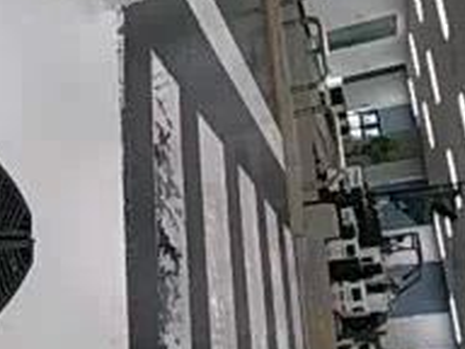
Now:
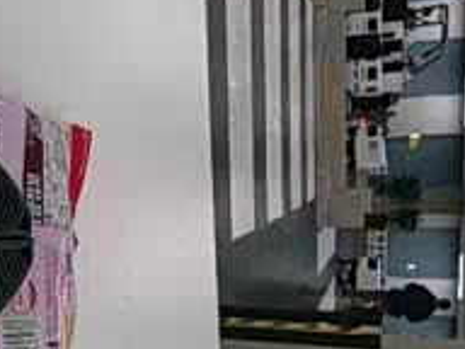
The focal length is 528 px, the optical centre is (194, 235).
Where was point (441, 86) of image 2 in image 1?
[427, 304]
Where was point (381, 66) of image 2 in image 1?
[364, 288]
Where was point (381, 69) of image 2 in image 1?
[365, 290]
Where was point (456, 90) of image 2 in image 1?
[442, 309]
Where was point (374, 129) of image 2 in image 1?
[365, 348]
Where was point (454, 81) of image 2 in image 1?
[437, 299]
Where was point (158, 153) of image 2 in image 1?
[59, 336]
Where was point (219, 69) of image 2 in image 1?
[199, 290]
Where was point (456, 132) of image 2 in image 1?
out of view
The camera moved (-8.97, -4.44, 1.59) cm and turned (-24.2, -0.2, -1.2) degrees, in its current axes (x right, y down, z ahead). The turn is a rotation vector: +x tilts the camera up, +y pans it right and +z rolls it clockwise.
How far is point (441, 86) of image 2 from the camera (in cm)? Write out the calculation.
Same point in image 1: (427, 304)
Lens distortion: small
With the camera's turn undone = (427, 304) rotated by (24.2, 0.2, 1.2) degrees = (438, 81)
Parallax in y = 81 - 86 = -5 px, too small to triangulate
Estimated depth ≈ 1395.2 cm
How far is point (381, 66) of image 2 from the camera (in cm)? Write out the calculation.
Same point in image 1: (364, 288)
Lens distortion: small
With the camera's turn undone = (364, 288) rotated by (24.2, 0.2, 1.2) degrees = (375, 62)
Parallax in x = 375 - 381 = -6 px, too small to triangulate
Estimated depth ≈ 880.3 cm
